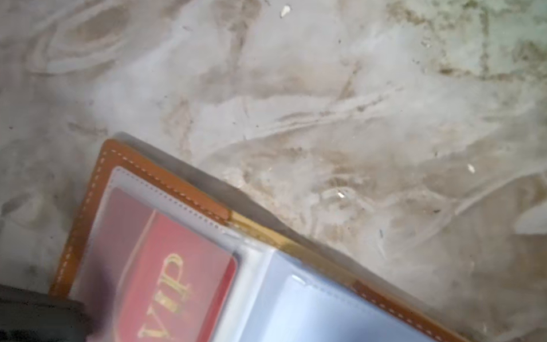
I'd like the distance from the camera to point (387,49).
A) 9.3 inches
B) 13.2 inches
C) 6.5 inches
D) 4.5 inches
D
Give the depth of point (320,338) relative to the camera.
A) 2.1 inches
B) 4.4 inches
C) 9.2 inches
B
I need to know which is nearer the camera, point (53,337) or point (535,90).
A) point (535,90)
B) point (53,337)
A
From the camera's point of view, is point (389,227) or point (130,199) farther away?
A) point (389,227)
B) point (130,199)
B
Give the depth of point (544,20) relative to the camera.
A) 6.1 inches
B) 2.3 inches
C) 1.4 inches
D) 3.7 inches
D
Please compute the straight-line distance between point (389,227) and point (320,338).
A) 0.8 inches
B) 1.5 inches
B
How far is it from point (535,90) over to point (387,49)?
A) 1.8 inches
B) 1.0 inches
A
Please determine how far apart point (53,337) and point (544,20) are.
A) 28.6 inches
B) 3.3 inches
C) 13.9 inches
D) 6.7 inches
D
